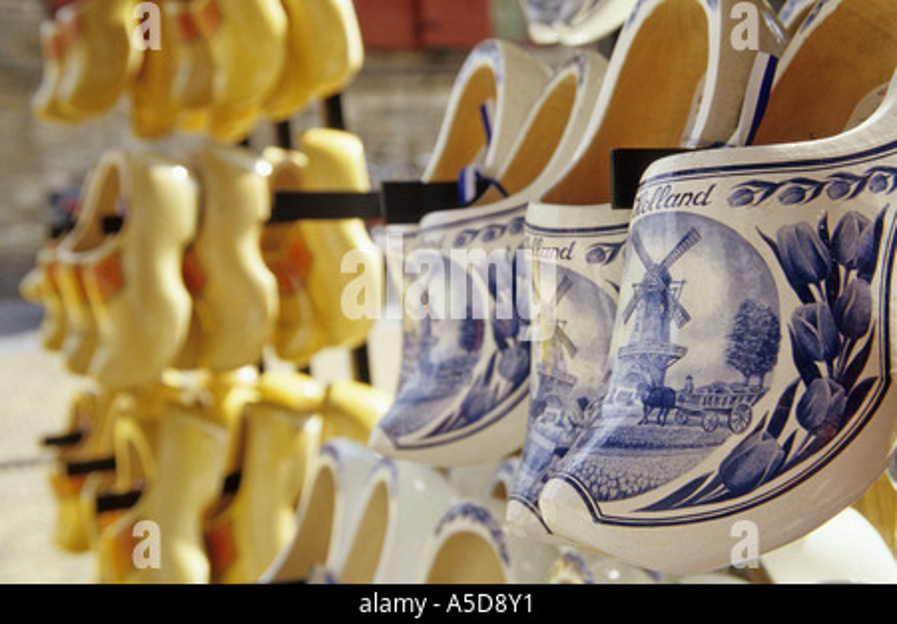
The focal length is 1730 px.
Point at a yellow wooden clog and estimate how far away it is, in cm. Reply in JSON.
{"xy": [134, 264], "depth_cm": 152.1}
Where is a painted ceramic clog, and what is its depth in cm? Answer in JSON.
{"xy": [483, 325], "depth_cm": 96.9}
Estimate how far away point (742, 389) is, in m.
0.764
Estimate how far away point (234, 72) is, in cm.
149.7
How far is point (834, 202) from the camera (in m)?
0.765
